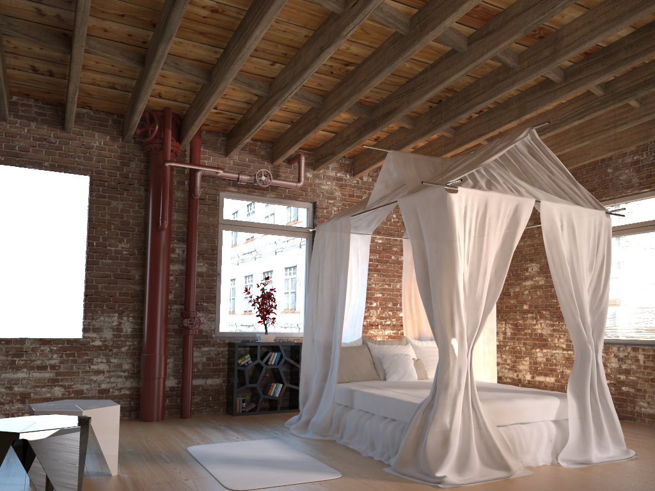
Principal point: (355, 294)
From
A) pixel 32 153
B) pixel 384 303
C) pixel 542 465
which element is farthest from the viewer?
pixel 384 303

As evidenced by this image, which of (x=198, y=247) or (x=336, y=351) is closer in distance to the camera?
(x=336, y=351)

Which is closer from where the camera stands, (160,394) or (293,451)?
(293,451)

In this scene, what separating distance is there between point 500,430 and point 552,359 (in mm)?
3576

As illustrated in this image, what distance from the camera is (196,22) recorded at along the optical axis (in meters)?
4.53

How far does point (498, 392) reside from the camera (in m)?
5.01

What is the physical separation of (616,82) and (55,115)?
18.9 ft

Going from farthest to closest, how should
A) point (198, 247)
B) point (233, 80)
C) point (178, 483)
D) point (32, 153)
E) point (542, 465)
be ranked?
point (198, 247) → point (32, 153) → point (233, 80) → point (542, 465) → point (178, 483)

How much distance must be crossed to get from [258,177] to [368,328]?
2555 mm

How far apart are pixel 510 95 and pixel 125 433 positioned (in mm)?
5140

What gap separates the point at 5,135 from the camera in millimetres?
5762

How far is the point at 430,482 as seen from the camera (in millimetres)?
3878

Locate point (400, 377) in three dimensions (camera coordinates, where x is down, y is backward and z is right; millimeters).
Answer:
(865, -5859, 472)

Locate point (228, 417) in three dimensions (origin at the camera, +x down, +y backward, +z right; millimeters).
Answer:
(1401, -6396, -1433)

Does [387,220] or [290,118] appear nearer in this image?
[290,118]

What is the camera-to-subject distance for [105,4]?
4.29 meters

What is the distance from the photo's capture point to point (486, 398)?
15.1ft

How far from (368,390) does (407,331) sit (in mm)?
1564

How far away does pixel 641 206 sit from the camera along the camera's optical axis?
666cm

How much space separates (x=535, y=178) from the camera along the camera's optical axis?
16.6 feet

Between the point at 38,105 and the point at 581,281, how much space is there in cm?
567

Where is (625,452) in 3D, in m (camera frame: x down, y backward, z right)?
(1.33, -4.73, 2.27)

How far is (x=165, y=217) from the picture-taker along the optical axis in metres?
6.04
